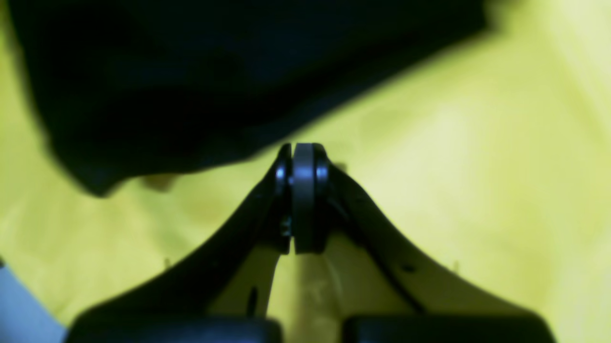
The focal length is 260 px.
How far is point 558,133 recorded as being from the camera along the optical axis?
0.538 ft

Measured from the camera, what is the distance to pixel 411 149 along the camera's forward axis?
165 mm

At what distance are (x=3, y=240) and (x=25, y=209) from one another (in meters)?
0.028

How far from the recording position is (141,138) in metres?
0.157

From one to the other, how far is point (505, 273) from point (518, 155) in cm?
8.2

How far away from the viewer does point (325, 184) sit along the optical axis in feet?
0.297

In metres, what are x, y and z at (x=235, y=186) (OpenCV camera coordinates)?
(-0.044, 0.009, 0.164)

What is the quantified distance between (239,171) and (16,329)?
0.187 metres

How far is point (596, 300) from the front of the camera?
0.185 metres

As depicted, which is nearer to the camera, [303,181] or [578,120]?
[303,181]

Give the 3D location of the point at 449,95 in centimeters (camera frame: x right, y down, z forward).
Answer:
(8.8, -4.7, 16.0)

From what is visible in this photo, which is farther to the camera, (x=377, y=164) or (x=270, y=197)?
(x=377, y=164)

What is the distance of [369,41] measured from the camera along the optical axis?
0.154 metres

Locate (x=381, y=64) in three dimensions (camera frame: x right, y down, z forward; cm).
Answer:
(4.5, -6.5, 15.7)

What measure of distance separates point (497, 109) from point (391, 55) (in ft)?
0.247

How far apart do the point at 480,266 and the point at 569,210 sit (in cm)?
6.9

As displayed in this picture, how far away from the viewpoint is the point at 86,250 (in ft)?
0.546

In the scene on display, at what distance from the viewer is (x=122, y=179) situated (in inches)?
6.24

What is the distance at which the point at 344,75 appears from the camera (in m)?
0.157

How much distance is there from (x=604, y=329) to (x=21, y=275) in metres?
0.417

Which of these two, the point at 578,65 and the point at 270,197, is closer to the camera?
the point at 270,197
